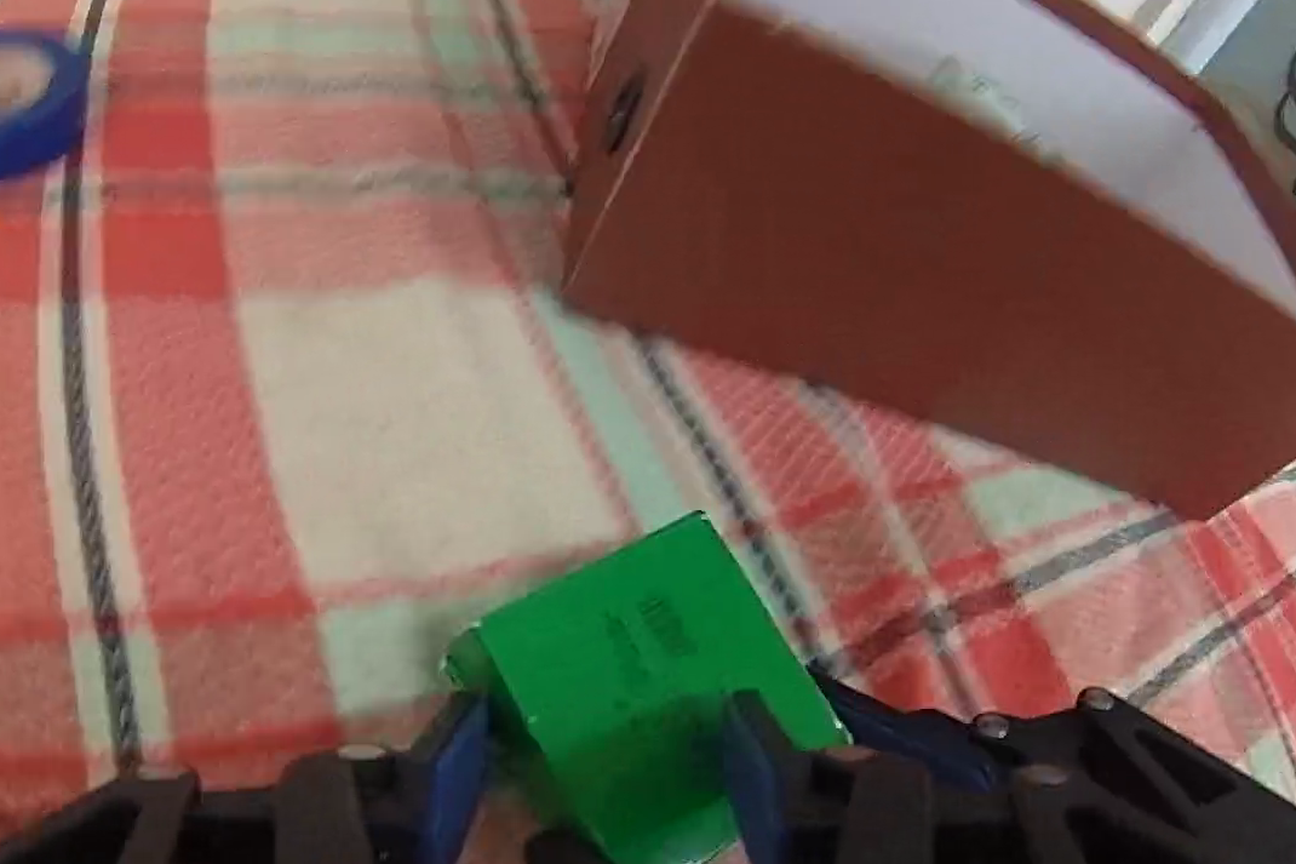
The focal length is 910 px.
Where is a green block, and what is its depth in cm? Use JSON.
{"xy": [607, 674], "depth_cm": 15.4}
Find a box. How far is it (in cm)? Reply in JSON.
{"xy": [1078, 274], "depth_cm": 20.3}
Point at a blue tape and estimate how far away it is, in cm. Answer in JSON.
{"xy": [15, 143], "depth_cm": 18.6}
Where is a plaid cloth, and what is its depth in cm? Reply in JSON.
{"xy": [170, 444], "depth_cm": 17.3}
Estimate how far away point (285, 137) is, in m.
0.232
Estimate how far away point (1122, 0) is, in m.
0.584
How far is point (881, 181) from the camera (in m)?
0.188
